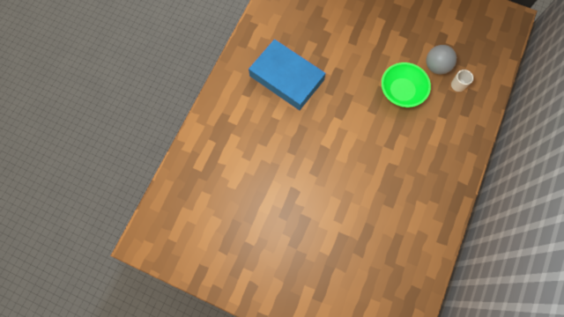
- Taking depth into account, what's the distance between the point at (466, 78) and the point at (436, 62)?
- 9.1 centimetres
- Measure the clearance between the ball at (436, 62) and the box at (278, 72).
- 23.7 centimetres
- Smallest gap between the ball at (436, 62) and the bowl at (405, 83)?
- 1.6 centimetres
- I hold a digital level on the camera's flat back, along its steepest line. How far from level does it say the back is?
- 17 degrees
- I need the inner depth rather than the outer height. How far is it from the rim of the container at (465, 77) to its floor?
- 3.8 centimetres
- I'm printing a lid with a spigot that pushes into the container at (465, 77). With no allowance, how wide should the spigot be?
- 3.3 centimetres
